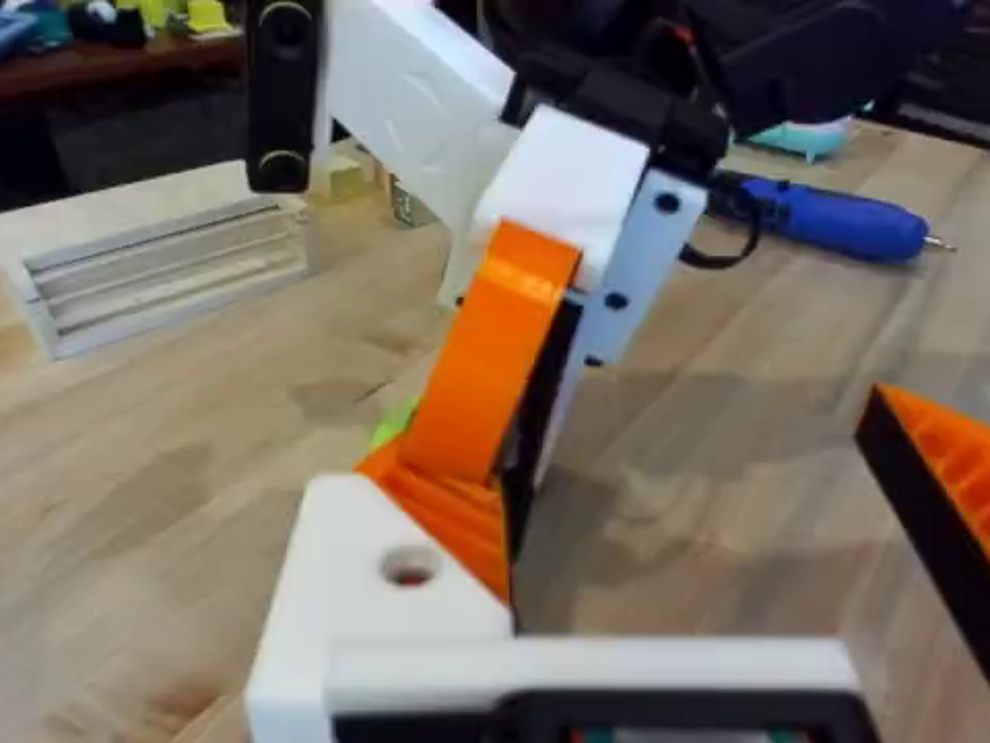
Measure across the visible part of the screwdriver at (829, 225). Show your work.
Physical size: about 4.5 cm
Endpoints: (824, 248), (837, 192)
Size in pixels = sqrt((837 - 824)^2 + (248 - 192)^2) = 57 px
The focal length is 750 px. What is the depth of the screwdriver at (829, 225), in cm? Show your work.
Distance from the camera = focal length * physical size / size in pixels = 750 * 4.5 / 57 = 59.2 cm
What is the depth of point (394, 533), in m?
0.118
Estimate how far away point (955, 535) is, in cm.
13.4
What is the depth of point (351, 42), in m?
0.262
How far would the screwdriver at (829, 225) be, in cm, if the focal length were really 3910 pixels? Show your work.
Distance from the camera = focal length * physical size / size in pixels = 3910 * 4.5 / 57 = 308.7 cm
